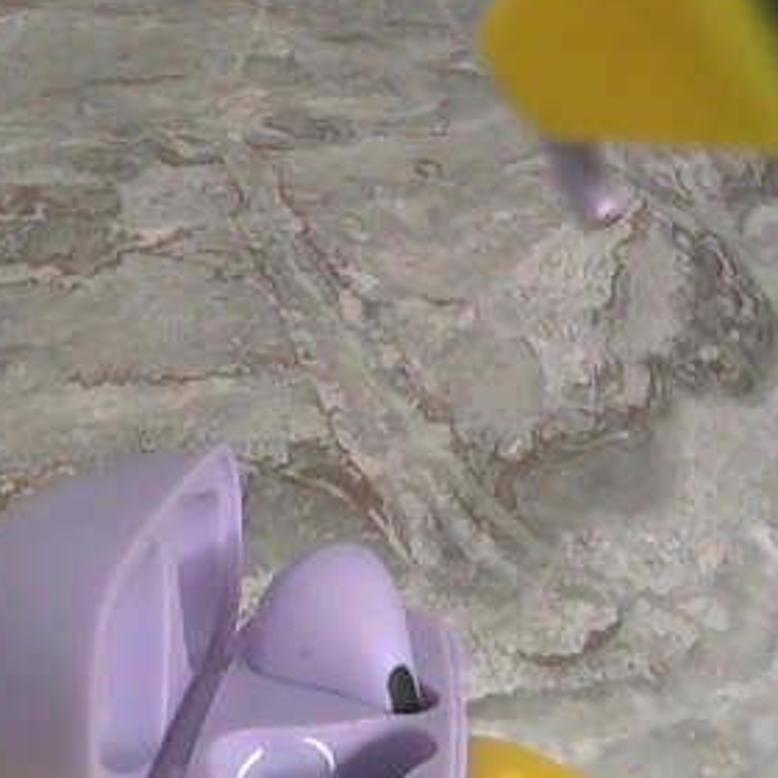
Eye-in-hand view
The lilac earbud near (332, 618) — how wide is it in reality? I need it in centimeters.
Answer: 1.2 centimeters
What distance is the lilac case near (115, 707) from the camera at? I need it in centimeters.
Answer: 7.3 centimeters
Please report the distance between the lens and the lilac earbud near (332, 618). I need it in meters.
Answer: 0.086 meters
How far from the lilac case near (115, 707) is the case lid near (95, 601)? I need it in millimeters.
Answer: 10 millimeters
